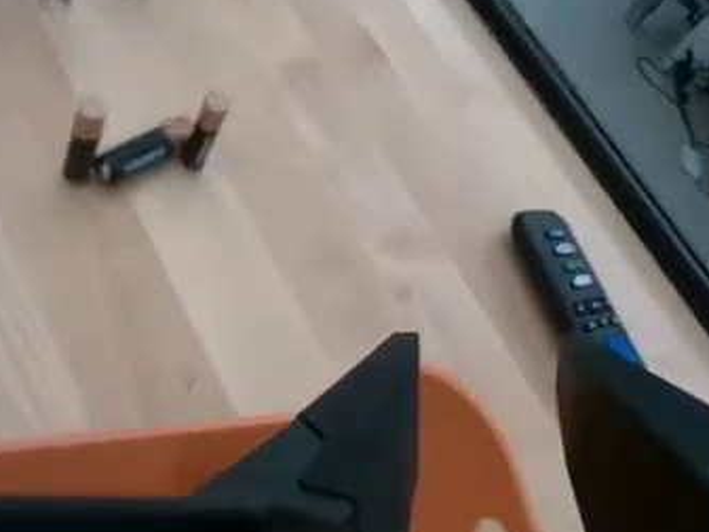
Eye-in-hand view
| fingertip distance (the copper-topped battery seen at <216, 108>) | 21 centimetres |
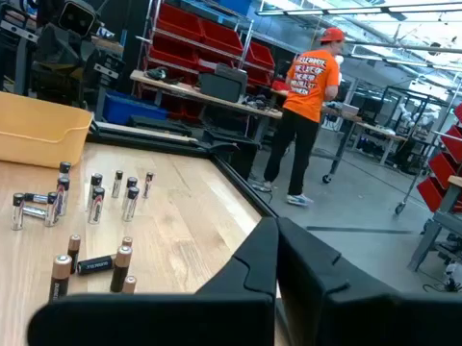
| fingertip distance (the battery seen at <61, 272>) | 24 centimetres |
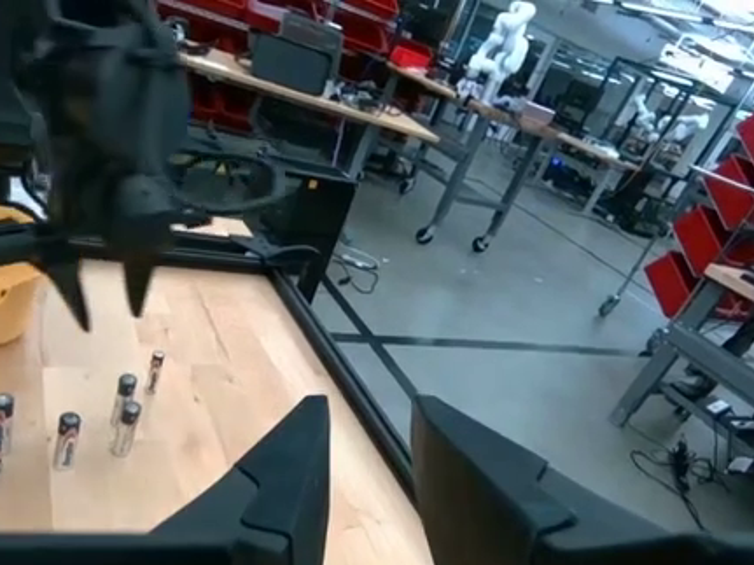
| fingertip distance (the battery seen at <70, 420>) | 34 centimetres |
